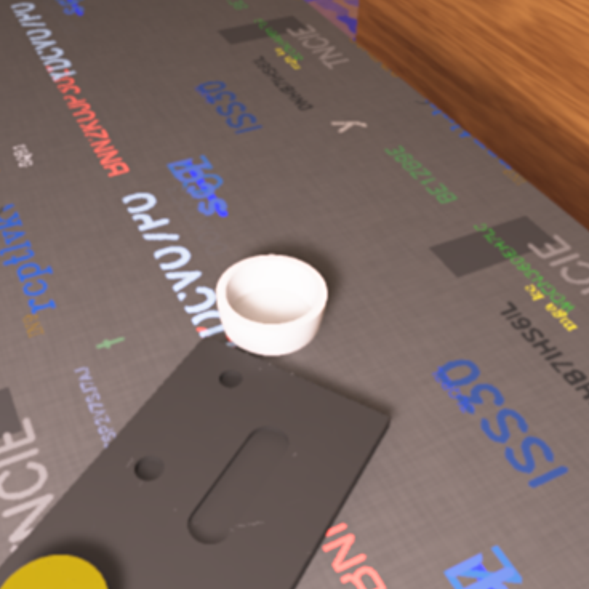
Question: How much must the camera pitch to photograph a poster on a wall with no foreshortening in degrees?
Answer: 44°.

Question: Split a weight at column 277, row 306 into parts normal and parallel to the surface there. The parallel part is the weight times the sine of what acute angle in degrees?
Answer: 0°.

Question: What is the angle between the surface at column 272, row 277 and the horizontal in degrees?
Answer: 82°.

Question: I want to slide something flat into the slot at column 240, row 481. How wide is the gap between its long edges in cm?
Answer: 2 centimetres.

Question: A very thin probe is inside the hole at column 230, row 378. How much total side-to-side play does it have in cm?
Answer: 1 centimetre.

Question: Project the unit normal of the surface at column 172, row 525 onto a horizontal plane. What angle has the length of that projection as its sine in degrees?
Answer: 0°.

